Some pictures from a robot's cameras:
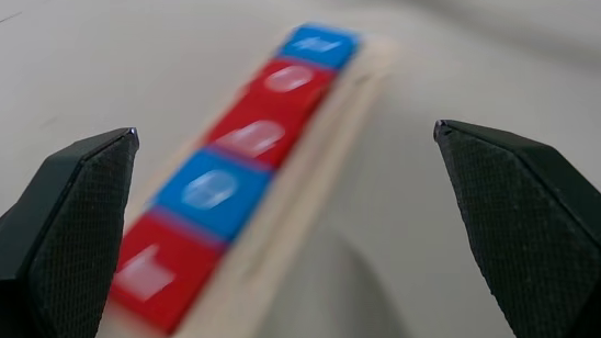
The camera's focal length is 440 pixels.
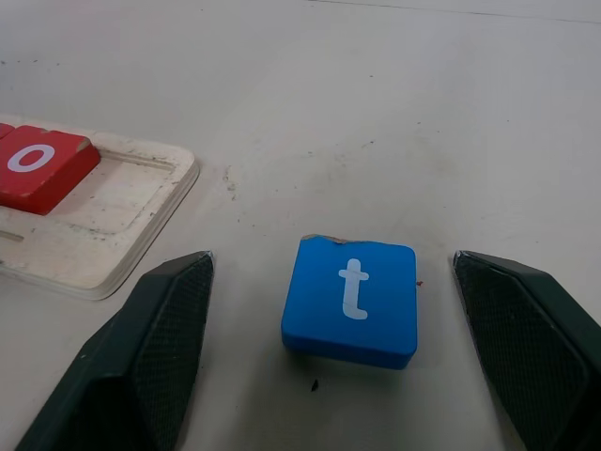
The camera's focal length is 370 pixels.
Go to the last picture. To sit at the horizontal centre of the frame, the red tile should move right.
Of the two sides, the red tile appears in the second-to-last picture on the left.
